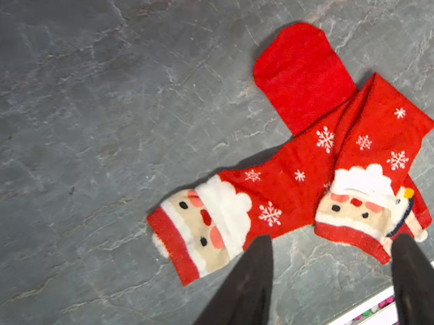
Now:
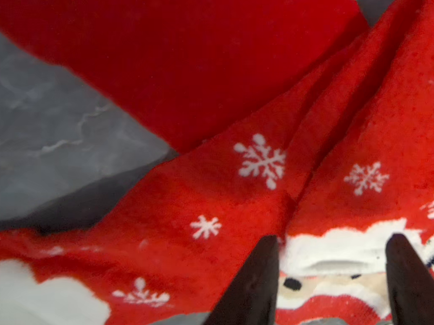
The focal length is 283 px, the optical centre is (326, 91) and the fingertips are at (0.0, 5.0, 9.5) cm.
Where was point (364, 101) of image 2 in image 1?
[359, 113]
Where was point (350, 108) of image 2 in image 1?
[355, 115]
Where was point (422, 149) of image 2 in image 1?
[382, 131]
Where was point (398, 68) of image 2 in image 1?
[369, 101]
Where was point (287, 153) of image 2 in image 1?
[335, 134]
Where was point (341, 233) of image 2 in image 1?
[356, 169]
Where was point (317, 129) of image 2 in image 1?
[345, 123]
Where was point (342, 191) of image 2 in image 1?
[355, 148]
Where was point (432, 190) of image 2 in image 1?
[389, 151]
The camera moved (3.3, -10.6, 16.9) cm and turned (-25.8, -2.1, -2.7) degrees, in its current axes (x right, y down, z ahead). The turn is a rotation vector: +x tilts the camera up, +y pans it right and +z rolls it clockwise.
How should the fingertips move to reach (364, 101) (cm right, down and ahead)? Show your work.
Same point in image 1: (359, 113)
Lens distortion: small
With the camera's turn undone = (359, 113) rotated by (25.8, 2.1, 2.7) degrees = (374, -18)
Disparity in y = -18 - 101 = -119 px
Pixels from centre = -18 - 91 = -109 px
Depth = (focal length × move down - pixels from centre × move ahead) / disparity = (283 × (-10.6) - (-109) × 16.9) / (-119) = (-2999.8 - (-1842.1)) / (-119) = -1157.7 / (-119) = 9.7 cm
Right of the camera = (x - centre x) × depth / focal length = (364 - 326) × 9.7 / 283 = 1.3 cm
Down from the camera = (y - centre y) × depth / focal length = (101 - 91) × 9.7 / 283 = 0.3 cm
From the fingertips = (right, down, depth) - fingertips = (1.3, 0.3, 9.7) - (0.0, 5.0, 9.5) = (1.3, -4.7, 0.2) cm
Would closing now pinch that exact spot? no
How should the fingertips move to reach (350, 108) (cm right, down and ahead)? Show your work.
Same point in image 1: (355, 115)
Lens distortion: small
With the camera's turn undone = (355, 115) rotated by (25.8, 2.1, 2.7) degrees = (370, -16)
Disparity in y = -16 - 108 = -124 px
Pixels from centre = -16 - 91 = -107 px
Depth = (focal length × move down - pixels from centre × move ahead) / disparity = (283 × (-10.6) - (-107) × 16.9) / (-124) = (-2999.8 - (-1808.3)) / (-124) = -1191.5 / (-124) = 9.6 cm
Right of the camera = (x - centre x) × depth / focal length = (350 - 326) × 9.6 / 283 = 0.8 cm
Down from the camera = (y - centre y) × depth / focal length = (108 - 91) × 9.6 / 283 = 0.6 cm
From the fingertips = (right, down, depth) - fingertips = (0.8, 0.6, 9.6) - (0.0, 5.0, 9.5) = (0.8, -4.4, 0.1) cm
Would closing now pinch that exact spot? no
